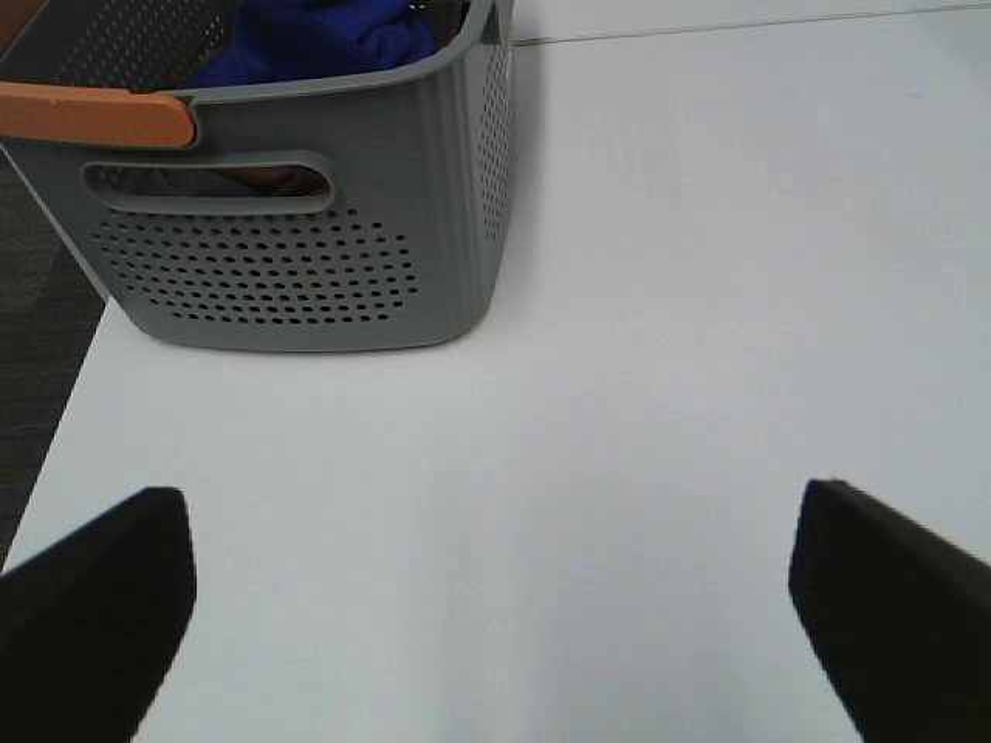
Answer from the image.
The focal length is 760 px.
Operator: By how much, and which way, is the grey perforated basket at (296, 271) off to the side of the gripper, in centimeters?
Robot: Left by 10.4 centimeters
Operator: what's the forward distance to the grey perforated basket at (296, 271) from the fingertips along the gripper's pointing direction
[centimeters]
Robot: ~30.8 centimeters
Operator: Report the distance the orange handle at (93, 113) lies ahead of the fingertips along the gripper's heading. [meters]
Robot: ~0.244 meters
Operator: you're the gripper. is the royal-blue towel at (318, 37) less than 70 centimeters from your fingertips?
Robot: Yes
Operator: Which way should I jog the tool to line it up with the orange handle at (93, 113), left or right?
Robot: Left
